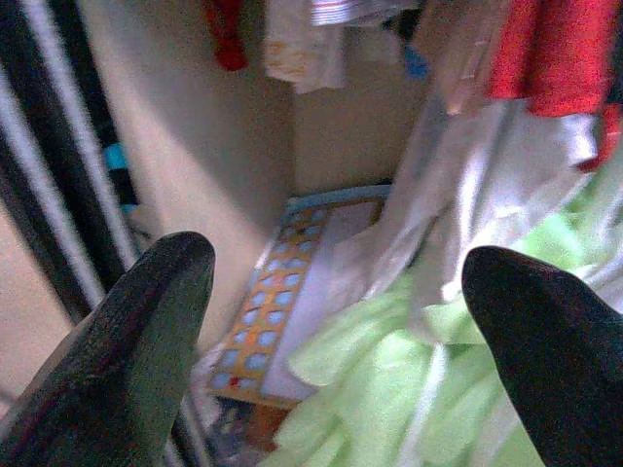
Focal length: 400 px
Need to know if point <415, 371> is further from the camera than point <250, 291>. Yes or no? No.
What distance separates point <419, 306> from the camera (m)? Roughly 0.351 m.
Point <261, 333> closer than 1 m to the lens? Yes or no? Yes.
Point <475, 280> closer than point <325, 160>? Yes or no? Yes.
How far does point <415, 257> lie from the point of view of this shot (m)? Roughly 0.411 m.
